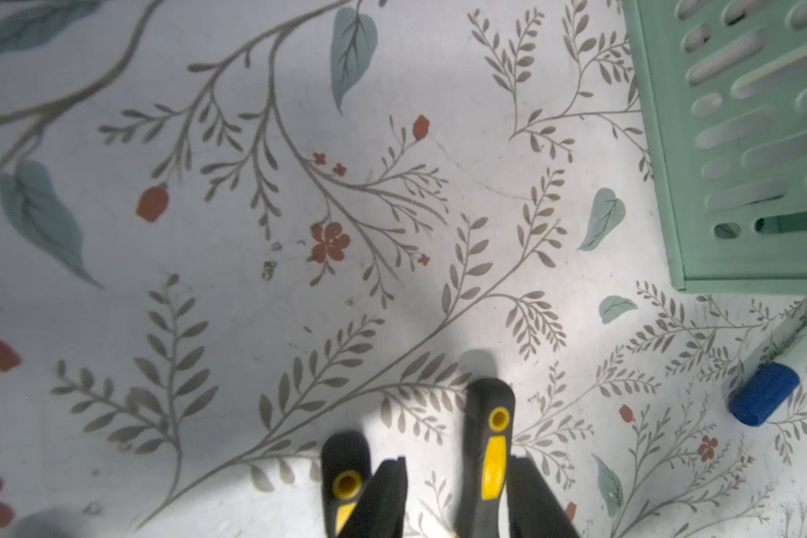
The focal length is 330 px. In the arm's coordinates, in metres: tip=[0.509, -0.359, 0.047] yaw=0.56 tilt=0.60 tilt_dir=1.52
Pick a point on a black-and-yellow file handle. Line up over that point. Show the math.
Black-and-yellow file handle: at (489, 394)
Where the gripper would land: (427, 440)
Error right in the picture ≈ 0.020 m
Error up in the picture ≈ 0.016 m
Picture right, in the arm's axes = (cos(yaw), sin(yaw)) = (cos(0.56), sin(0.56)) = (0.847, 0.531)
Picture up, in the arm's axes = (-sin(yaw), cos(yaw)) = (-0.531, 0.847)
Move = error right × picture right + error up × picture up = 0.020 × (0.847, 0.531) + 0.016 × (-0.531, 0.847) = (0.008, 0.024) m
Target = tip + move = (0.509, -0.359) + (0.008, 0.024) = (0.517, -0.335) m
Distance to move = √(0.008² + 0.024²) = 0.025 m
Lined up before the move (within 0.02 m)? 0.025 ≥ 0.02, so no
